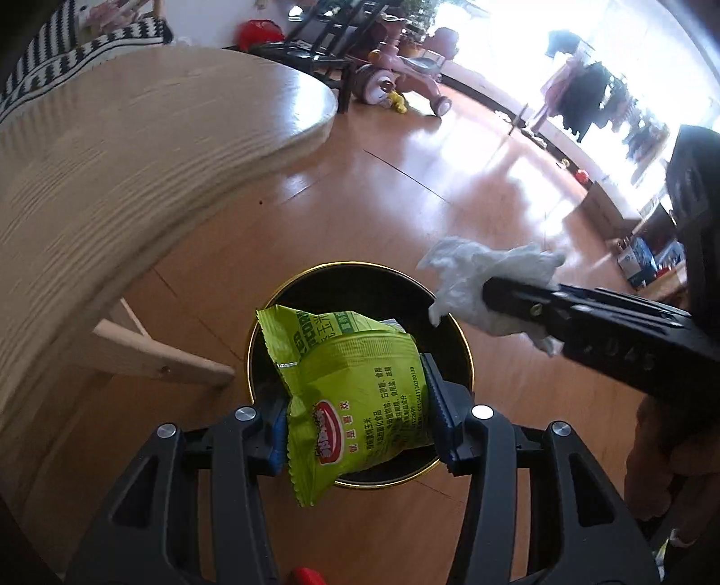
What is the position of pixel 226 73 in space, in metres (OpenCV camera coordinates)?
(-0.105, -0.169, 0.145)

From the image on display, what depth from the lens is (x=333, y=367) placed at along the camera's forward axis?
0.292 feet

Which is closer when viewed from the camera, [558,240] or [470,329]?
[470,329]

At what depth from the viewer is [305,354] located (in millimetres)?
95

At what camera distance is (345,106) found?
1.06m

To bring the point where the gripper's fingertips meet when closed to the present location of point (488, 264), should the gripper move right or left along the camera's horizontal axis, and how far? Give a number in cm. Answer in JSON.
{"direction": "right", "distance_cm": 7.2}

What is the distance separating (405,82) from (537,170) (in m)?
1.16

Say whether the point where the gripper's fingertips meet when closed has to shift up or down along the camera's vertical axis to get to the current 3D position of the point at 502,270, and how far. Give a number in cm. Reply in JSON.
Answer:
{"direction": "up", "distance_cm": 4.6}

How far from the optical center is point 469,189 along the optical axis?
1026 mm

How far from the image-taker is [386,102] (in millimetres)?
1245

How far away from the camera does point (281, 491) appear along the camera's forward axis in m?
0.37

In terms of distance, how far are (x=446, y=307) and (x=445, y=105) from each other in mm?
1756

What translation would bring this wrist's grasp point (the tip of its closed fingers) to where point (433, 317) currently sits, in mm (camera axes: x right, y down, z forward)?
(40, -21, 19)

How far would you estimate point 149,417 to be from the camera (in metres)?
0.36

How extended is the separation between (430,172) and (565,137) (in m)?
2.39

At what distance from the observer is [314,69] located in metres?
0.76

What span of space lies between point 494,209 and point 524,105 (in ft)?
7.24

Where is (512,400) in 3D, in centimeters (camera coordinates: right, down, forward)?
(38.2, 27.4, 58.4)

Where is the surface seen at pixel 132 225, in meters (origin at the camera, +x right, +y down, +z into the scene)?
(-0.076, -0.022, 0.067)

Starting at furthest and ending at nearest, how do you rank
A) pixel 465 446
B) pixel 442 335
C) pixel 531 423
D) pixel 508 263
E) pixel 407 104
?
1. pixel 407 104
2. pixel 531 423
3. pixel 442 335
4. pixel 508 263
5. pixel 465 446

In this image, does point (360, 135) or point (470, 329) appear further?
point (360, 135)

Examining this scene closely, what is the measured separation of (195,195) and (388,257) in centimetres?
63.0

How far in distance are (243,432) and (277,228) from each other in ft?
2.09

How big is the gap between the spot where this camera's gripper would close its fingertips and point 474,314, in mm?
71

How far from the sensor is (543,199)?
4.339 ft

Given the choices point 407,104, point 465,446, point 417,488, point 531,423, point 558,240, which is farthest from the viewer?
point 407,104

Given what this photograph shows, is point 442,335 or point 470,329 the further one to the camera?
point 470,329
